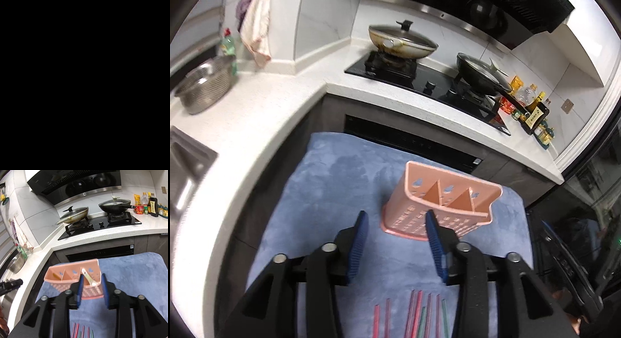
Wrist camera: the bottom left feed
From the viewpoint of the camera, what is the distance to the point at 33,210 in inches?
24.41

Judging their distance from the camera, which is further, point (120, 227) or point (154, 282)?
point (120, 227)

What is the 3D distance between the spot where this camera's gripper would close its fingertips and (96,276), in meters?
0.134

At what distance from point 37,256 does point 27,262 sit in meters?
0.149

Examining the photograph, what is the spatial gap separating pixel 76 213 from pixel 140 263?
0.627 meters

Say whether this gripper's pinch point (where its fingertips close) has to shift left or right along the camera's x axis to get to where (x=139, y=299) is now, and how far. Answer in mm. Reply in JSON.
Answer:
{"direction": "right", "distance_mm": 39}

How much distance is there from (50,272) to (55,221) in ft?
2.925

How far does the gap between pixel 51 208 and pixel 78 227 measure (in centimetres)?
53.9

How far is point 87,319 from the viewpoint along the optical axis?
0.213 m

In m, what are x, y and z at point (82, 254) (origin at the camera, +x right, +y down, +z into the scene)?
(-0.011, 0.001, 0.676)

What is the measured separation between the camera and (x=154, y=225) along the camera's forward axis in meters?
0.403

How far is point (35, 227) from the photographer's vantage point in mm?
657

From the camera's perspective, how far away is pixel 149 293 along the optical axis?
19.1 centimetres

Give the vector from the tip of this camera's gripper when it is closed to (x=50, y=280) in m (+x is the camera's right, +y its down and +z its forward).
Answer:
(-0.120, 0.041, 0.099)

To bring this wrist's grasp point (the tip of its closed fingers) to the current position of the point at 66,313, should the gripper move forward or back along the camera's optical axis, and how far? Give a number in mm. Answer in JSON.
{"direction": "back", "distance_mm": 77}

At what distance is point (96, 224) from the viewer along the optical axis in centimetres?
71.8

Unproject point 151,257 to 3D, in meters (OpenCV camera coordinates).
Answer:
(0.337, 0.015, 0.293)

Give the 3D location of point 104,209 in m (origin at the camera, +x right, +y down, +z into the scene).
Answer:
(0.177, -0.407, 0.628)

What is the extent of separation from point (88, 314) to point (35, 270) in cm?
44.8

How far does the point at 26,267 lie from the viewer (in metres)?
0.575

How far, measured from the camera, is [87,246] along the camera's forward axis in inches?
23.91

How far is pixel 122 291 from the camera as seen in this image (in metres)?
0.071

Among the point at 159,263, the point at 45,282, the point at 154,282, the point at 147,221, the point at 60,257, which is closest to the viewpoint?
the point at 154,282

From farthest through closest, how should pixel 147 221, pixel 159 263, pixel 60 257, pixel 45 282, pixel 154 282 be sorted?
pixel 60 257, pixel 147 221, pixel 45 282, pixel 159 263, pixel 154 282

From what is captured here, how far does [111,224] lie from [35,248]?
2.514ft

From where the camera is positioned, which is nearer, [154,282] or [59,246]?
[154,282]

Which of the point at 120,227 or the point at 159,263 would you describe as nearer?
the point at 159,263
